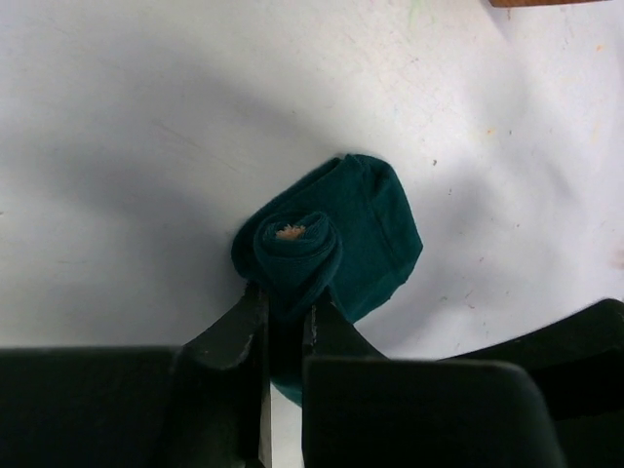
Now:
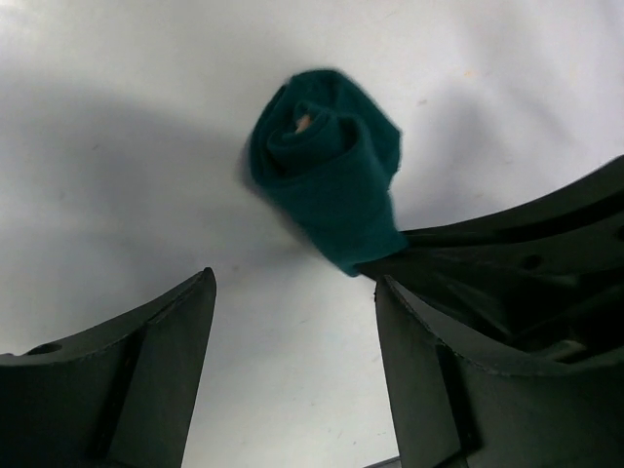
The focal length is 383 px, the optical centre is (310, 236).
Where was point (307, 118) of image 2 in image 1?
moved
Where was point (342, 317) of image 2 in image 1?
hidden
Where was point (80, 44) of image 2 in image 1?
out of view
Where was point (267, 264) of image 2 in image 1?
hidden
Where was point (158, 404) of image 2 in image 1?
on the gripper
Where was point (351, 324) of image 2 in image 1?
hidden
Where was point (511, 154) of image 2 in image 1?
[521, 216]
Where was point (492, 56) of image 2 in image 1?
[519, 112]
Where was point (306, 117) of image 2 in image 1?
moved
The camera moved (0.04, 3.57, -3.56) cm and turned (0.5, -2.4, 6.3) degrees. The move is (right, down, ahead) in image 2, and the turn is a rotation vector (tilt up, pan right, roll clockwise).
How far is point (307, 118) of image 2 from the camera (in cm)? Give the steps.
In image 1: it moved, so can't triangulate
Depth ≈ 15.9 cm
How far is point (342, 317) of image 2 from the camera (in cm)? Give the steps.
In image 1: hidden, so can't triangulate
Depth ≈ 24.6 cm
